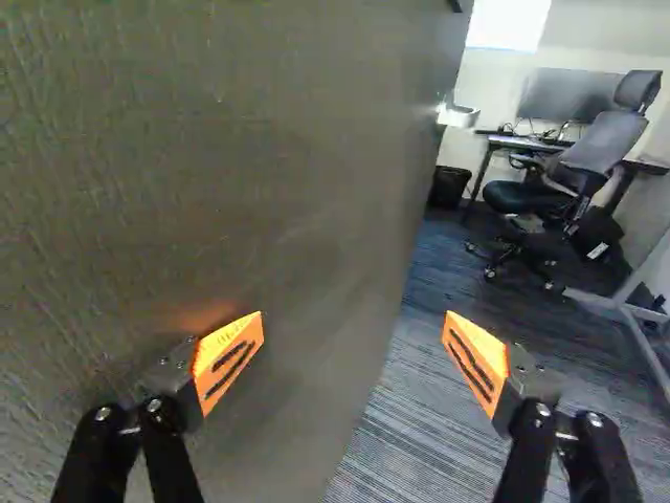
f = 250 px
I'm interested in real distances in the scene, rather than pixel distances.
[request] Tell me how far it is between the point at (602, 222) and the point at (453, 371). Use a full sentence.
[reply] The point at (453, 371) lies at a distance from the point at (602, 222) of about 2.1 meters.
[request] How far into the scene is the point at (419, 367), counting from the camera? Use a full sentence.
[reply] The point at (419, 367) is at a depth of 1.1 meters.
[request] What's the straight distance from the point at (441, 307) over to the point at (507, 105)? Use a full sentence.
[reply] The point at (441, 307) and the point at (507, 105) sit about 2.1 meters from each other.
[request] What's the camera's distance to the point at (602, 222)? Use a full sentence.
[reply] The estimated depth of the point at (602, 222) from the camera is 2.0 meters.
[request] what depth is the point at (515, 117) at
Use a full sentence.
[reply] The camera sees the point at (515, 117) at a depth of 2.3 meters.
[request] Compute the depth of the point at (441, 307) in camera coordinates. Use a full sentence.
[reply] Seen from the camera, the point at (441, 307) lies at a depth of 1.5 meters.
